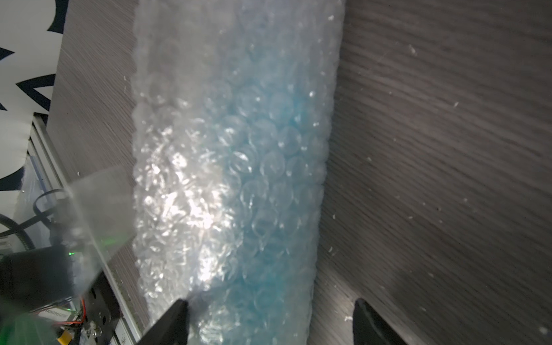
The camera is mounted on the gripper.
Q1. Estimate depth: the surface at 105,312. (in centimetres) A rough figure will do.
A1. Roughly 24cm.

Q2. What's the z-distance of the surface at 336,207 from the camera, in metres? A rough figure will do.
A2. Roughly 0.12m.

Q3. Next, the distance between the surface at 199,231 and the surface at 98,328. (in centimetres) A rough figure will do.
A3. Roughly 28cm.

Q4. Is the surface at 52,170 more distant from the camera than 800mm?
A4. Nope.

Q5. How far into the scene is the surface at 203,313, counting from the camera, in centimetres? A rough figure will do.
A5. Roughly 8cm.

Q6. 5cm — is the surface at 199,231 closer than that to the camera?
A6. Nope.

